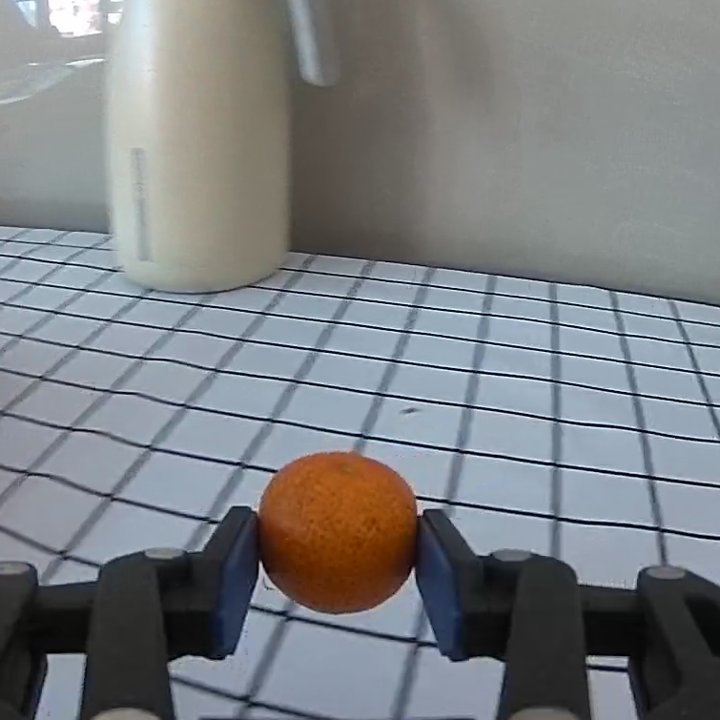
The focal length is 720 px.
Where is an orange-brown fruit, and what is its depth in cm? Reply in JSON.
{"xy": [336, 516], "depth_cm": 13.0}
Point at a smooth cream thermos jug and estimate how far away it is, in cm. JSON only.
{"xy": [198, 93], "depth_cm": 43.3}
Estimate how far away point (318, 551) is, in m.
0.128
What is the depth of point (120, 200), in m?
0.477
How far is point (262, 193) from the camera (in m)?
0.481
